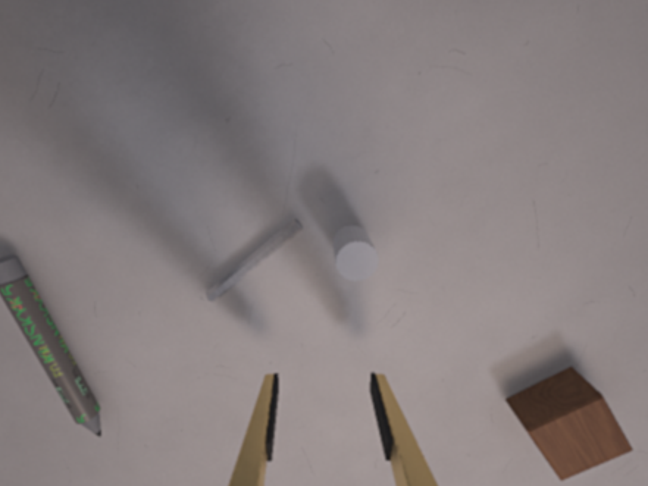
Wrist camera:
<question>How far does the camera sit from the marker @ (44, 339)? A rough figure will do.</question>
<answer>151 millimetres.</answer>
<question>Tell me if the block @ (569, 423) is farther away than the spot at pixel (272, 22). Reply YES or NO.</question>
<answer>YES</answer>
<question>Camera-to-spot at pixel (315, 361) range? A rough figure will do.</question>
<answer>Looks like 172 millimetres.</answer>
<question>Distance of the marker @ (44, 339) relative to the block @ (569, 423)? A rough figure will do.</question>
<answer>Close to 251 millimetres.</answer>
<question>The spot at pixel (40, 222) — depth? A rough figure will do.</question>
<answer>It's roughly 144 millimetres from the lens.</answer>
